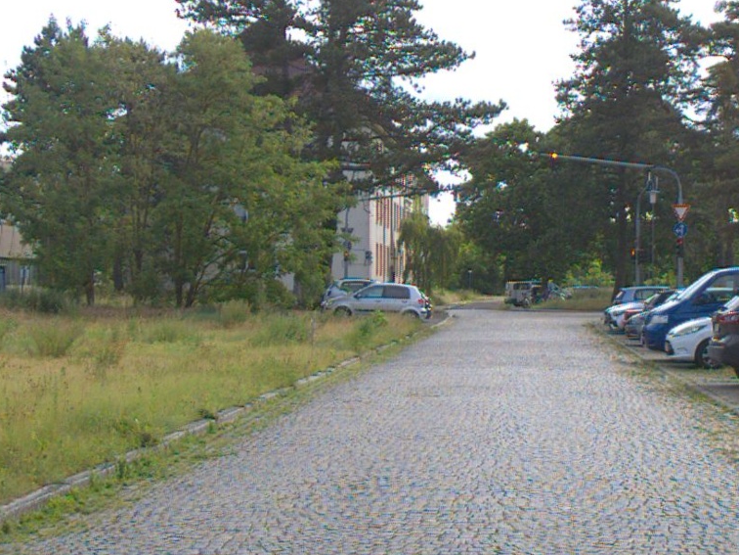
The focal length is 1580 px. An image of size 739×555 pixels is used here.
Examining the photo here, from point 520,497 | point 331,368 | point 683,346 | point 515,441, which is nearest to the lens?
point 520,497

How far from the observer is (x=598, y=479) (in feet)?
39.4

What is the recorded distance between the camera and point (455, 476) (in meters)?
12.2

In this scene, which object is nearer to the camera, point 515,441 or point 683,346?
point 515,441

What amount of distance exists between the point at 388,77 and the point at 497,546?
236 ft

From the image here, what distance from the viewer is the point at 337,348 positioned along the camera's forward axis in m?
34.2

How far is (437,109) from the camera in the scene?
259 ft

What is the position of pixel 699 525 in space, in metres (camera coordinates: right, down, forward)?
(2.07, 1.47, 9.84)

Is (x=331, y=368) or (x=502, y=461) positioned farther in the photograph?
(x=331, y=368)

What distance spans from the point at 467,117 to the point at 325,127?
7.26m

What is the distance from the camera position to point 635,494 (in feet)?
36.6

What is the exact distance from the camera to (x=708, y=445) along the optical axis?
15027mm

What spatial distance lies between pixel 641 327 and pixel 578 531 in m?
32.9

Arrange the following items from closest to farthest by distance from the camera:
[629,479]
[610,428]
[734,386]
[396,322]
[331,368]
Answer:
[629,479] < [610,428] < [734,386] < [331,368] < [396,322]

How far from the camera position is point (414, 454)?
1405 centimetres

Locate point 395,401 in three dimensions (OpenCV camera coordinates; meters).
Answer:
(0.35, 1.57, 20.90)

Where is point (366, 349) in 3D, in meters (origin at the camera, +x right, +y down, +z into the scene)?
(-0.07, 1.59, 36.27)

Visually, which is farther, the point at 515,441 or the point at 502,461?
the point at 515,441

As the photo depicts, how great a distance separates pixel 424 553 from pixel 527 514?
1442 millimetres

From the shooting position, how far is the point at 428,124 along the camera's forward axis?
79.1m

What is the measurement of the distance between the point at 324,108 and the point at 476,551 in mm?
68081

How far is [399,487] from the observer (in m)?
11.6

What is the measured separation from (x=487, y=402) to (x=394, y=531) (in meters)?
10.5
